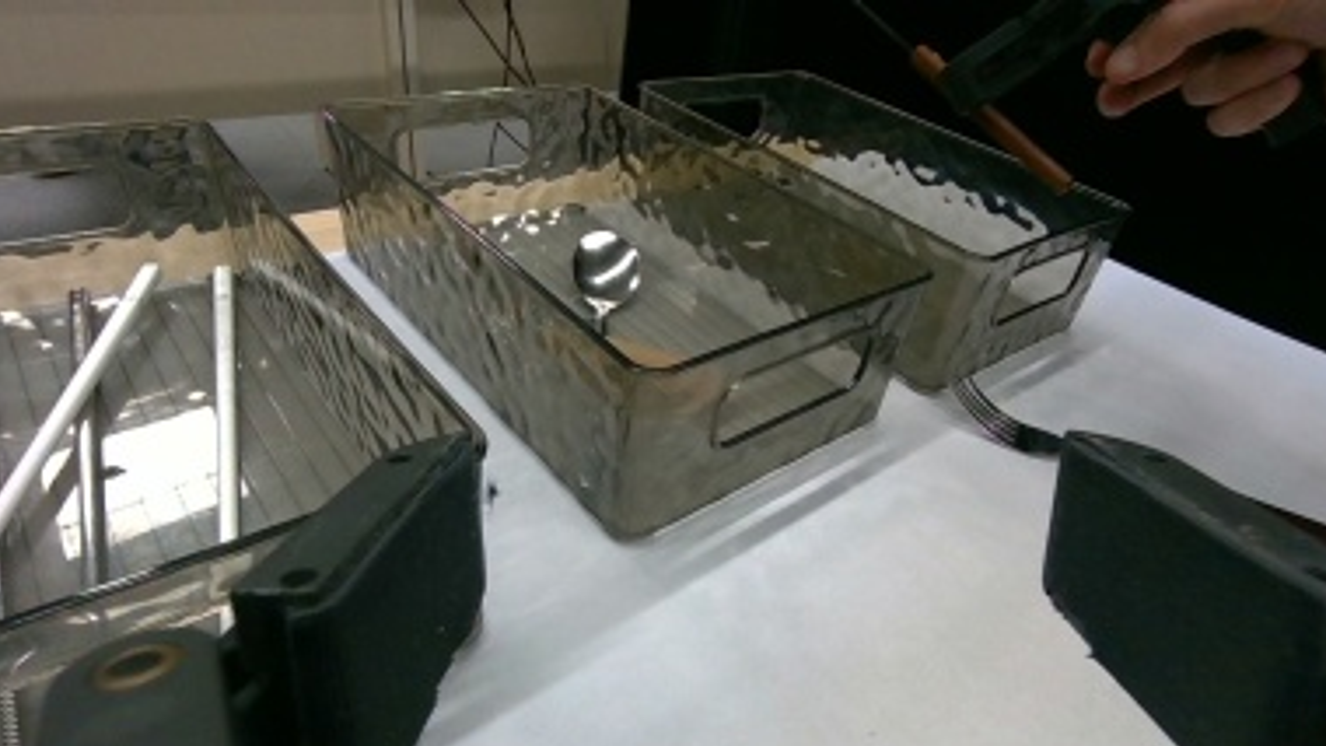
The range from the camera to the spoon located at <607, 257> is 388 millimeters.
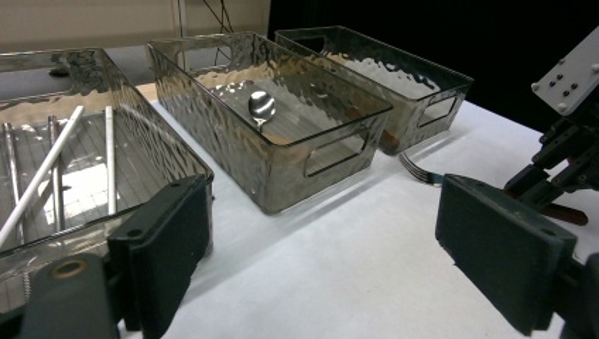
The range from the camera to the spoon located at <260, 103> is 390 millimeters.
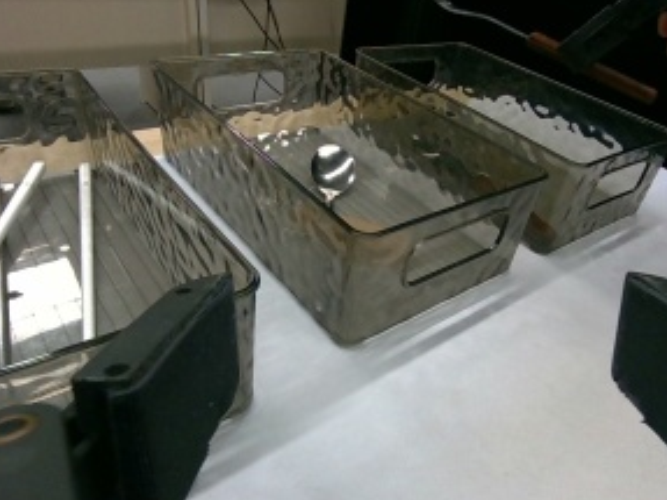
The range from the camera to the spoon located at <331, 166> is 394 millimeters.
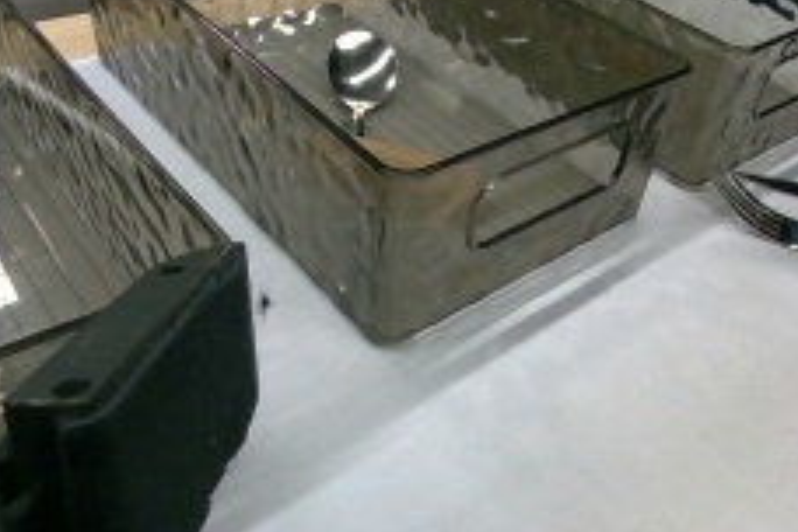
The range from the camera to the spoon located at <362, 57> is 384 millimeters.
